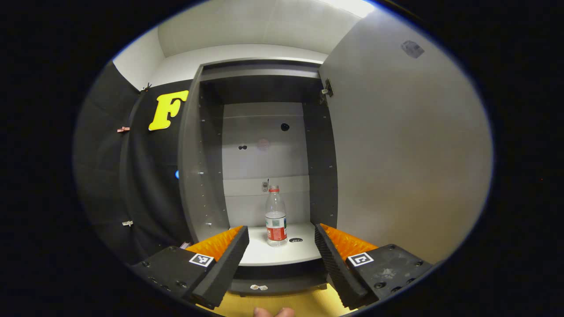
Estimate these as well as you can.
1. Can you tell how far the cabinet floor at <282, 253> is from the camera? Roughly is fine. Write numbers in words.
Three hundred forty millimetres
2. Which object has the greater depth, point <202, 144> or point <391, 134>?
Point <202, 144>
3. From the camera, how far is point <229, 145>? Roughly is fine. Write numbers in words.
Five hundred fifty-nine millimetres
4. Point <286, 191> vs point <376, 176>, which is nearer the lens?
Point <376, 176>
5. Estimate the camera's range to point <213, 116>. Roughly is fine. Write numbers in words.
Four hundred fifty millimetres
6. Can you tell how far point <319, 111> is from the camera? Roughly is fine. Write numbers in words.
Four hundred sixteen millimetres
